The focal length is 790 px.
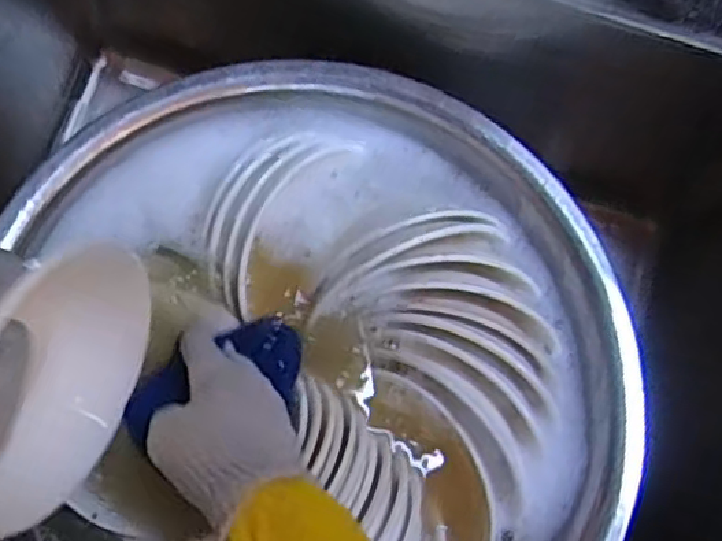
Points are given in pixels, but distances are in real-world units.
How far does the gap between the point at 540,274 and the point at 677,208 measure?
158 millimetres

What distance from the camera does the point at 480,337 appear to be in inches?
22.92

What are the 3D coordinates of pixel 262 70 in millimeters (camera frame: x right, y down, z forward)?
(-75, -148, 583)

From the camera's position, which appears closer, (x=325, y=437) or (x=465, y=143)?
(x=325, y=437)

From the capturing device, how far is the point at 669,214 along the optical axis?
2.260 ft

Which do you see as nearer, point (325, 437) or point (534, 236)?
point (325, 437)

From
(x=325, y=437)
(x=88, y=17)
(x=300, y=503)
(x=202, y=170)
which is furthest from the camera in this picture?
(x=88, y=17)

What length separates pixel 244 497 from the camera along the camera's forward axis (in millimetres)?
386

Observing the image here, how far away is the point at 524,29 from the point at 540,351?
23.6 centimetres

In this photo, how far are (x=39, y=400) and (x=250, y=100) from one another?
0.265 metres

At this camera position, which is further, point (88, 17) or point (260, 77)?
point (88, 17)

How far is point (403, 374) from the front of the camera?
0.573 meters

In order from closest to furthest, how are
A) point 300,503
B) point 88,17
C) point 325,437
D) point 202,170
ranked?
point 300,503 < point 325,437 < point 202,170 < point 88,17

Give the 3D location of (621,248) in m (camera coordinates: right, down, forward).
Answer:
(0.241, -0.020, 0.764)

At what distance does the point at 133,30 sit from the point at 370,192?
0.858 feet

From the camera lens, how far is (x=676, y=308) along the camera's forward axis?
2.189 feet

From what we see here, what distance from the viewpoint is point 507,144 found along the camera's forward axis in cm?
59.7

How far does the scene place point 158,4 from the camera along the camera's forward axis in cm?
66.5

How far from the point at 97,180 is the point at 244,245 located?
0.377 feet

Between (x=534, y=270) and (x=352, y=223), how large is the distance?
0.462 feet

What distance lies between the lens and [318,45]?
2.407ft

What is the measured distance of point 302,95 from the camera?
0.590 m

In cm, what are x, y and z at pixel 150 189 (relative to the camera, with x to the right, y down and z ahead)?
(-15.5, -5.9, 56.5)
